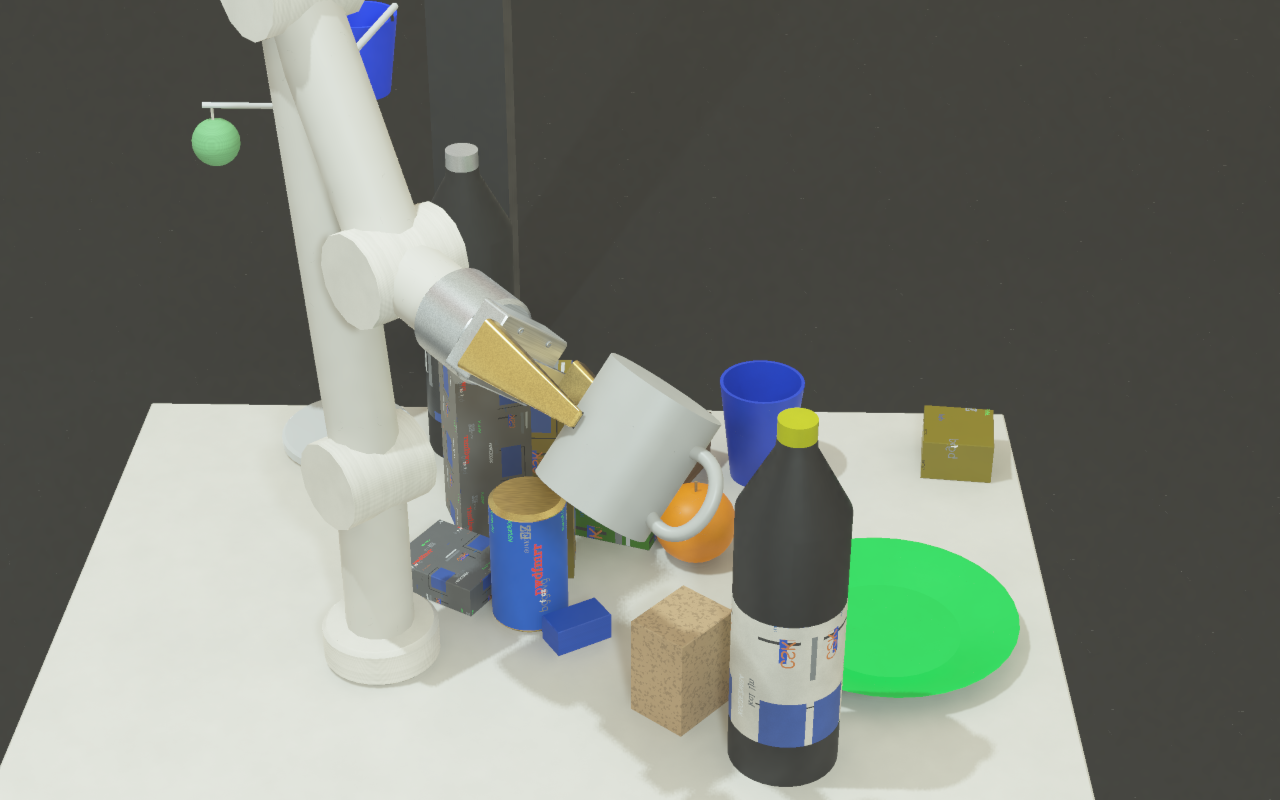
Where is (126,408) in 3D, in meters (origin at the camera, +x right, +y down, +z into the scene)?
(-0.825, 0.014, 3.417)

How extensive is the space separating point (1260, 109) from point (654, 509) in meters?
3.38

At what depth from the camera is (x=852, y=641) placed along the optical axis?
5.937 ft

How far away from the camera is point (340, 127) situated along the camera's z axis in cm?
152.7

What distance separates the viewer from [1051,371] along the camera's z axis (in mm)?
3523

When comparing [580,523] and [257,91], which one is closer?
[580,523]

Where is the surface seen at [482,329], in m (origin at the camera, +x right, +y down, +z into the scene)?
(-0.106, -0.048, 1.433)

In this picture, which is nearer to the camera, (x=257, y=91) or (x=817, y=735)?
(x=817, y=735)

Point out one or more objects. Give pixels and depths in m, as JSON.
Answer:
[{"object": "ball", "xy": [216, 142], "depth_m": 1.883}, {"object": "bottle", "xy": [789, 611], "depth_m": 1.570}]

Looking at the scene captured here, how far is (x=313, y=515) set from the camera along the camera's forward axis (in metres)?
1.98

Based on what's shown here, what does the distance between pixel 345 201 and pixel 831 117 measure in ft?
9.73

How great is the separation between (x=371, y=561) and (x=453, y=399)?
0.674 ft

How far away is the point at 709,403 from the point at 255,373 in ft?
2.47

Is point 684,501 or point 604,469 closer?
point 604,469

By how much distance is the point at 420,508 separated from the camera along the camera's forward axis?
1.99 m

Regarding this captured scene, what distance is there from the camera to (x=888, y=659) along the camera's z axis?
178.9cm

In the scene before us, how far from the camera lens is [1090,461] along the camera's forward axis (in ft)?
10.79

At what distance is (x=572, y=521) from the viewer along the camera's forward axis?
1.86 metres
